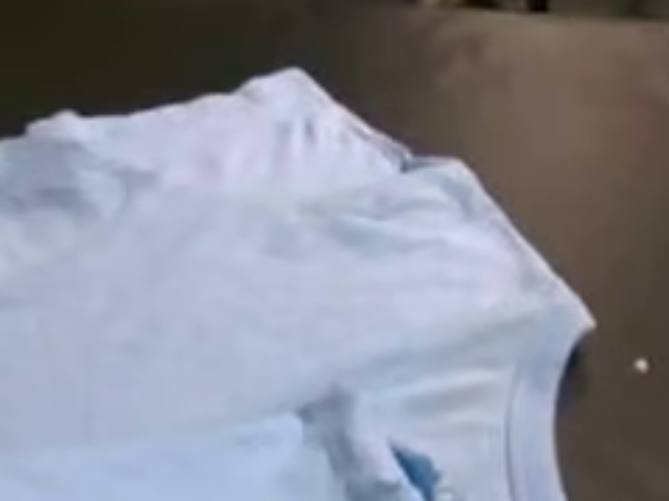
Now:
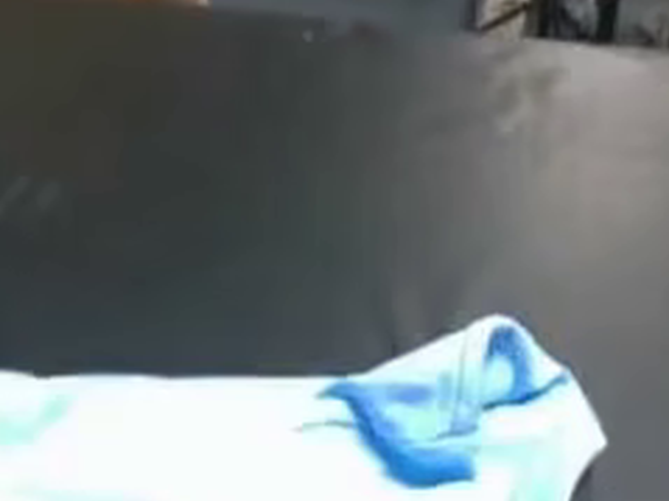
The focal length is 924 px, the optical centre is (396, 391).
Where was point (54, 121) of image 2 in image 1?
[61, 87]
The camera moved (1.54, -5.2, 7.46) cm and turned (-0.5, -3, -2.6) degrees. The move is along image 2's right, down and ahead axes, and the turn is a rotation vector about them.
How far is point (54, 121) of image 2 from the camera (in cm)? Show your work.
Match in image 1: (61, 87)
Lens distortion: small
With the camera's turn undone = (61, 87) rotated by (0.5, 3, 2.6) degrees = (128, 70)
Parallax in x = 128 − 54 = 74 px
Pixels from centre = 128 − 396 = -268 px
Depth = (focal length × move right − pixels from centre × move ahead) / parallax = (924 × 1.54 − (-268) × 7.46) / 74 = (1422.96 − (-1999.28)) / 74 = 3422.24 / 74 = 46.2 cm
